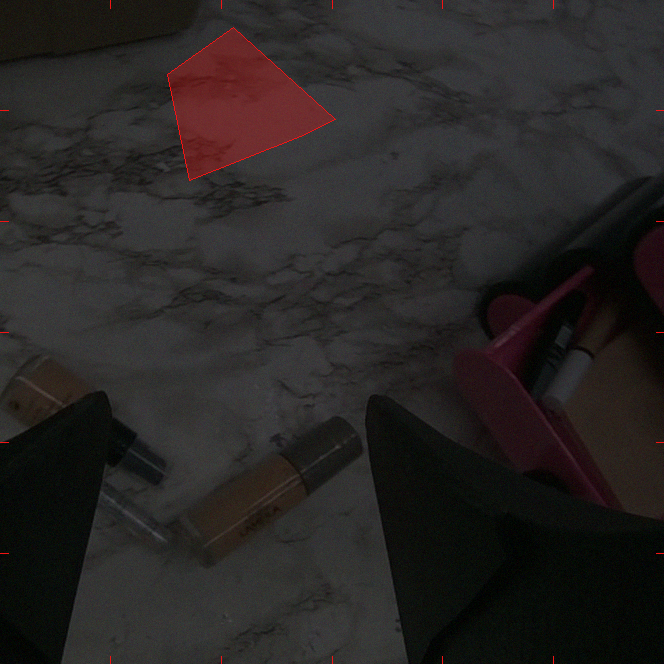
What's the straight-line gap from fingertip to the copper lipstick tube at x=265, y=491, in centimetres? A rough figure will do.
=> Roughly 17 centimetres.
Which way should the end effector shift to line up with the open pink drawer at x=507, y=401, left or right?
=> Right.
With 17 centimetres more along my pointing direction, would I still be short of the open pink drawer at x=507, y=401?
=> no
